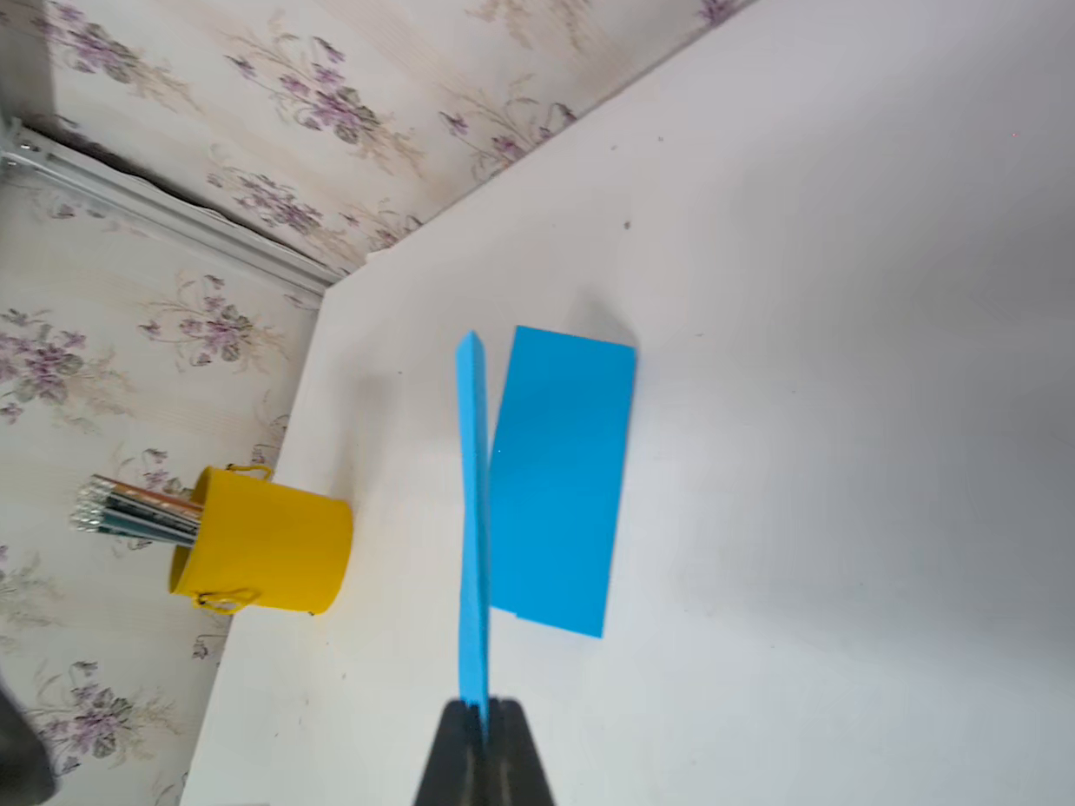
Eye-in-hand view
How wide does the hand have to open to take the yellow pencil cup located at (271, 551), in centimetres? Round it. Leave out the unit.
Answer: 11
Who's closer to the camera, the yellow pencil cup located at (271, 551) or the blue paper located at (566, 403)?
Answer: blue paper
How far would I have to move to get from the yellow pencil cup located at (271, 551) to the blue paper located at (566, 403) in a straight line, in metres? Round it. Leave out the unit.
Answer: 0.28
